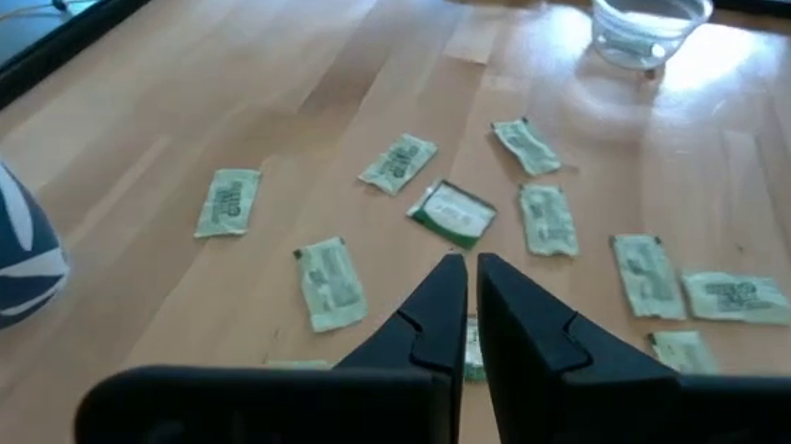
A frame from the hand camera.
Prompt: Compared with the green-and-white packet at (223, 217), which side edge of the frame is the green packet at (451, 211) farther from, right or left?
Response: Left.

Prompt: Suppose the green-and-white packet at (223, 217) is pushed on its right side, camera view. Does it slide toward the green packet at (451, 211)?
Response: No.

